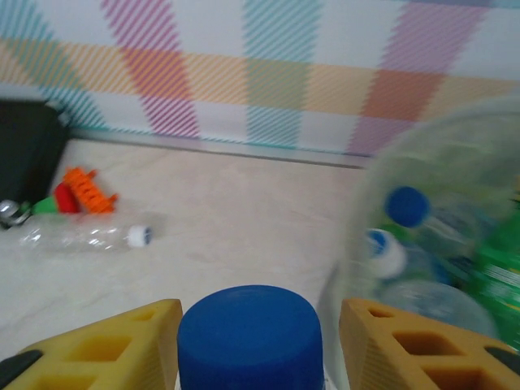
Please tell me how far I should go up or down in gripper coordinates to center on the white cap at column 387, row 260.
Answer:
down: 6.7 centimetres
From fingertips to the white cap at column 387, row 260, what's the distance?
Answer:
about 16.0 centimetres
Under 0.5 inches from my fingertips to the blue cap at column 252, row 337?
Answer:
no
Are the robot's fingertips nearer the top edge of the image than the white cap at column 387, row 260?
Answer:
no
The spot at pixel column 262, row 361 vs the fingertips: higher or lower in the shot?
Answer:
lower
